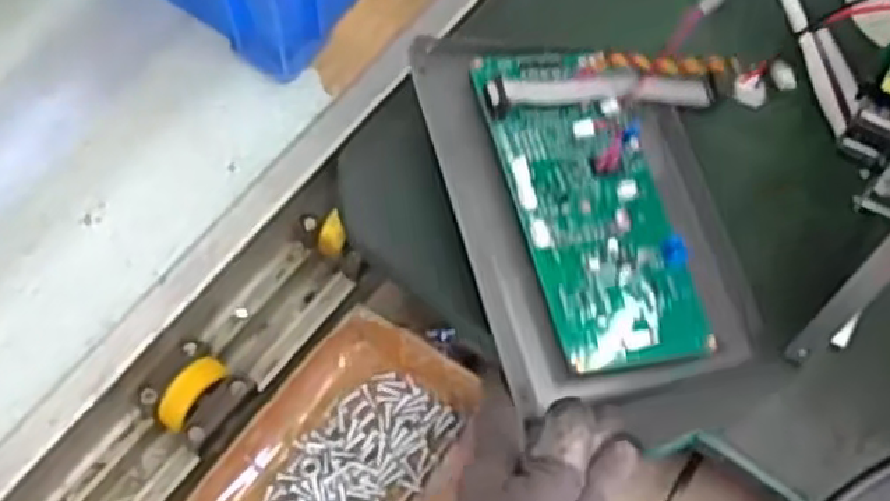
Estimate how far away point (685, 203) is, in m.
0.524
